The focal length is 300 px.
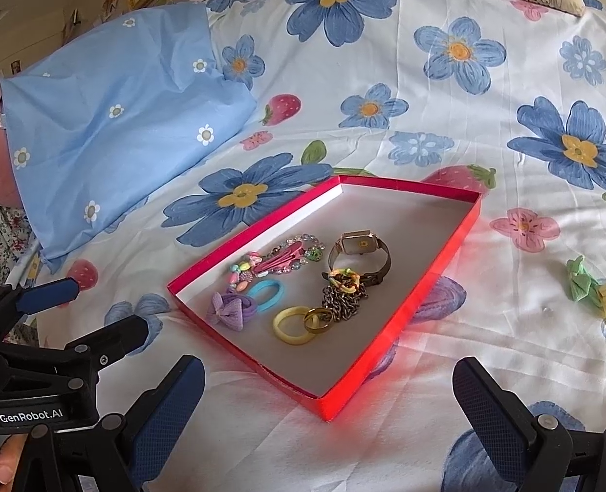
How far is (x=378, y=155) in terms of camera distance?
0.50 meters

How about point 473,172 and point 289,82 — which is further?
point 289,82

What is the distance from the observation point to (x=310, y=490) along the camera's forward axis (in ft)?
0.36

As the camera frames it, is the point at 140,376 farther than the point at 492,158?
No

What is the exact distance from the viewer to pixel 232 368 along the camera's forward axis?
0.19 metres

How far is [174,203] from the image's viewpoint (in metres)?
0.52

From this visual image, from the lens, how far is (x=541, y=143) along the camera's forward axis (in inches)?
15.46

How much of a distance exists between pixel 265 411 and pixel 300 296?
118mm

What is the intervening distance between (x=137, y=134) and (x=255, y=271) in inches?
20.82

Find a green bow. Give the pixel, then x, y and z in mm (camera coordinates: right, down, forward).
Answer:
(579, 283), at (230, 26, 171)

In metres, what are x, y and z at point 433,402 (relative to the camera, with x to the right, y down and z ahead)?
(0.073, 0.088, 0.141)

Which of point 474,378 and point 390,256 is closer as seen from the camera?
point 474,378

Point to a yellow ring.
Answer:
(293, 324)

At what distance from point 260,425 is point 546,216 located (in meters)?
0.35

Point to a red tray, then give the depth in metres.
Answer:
(443, 263), 0.230 metres

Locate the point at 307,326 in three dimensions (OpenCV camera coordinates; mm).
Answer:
(3, 59, 218)

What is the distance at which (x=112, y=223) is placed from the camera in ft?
1.74

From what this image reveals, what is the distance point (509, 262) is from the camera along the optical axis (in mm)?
228

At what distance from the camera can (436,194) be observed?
13.34 inches

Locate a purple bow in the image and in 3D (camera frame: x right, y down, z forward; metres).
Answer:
[227, 310], at (-0.063, 0.052, 0.241)

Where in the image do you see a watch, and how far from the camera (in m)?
(359, 249), 0.291 m

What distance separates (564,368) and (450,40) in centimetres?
58.6
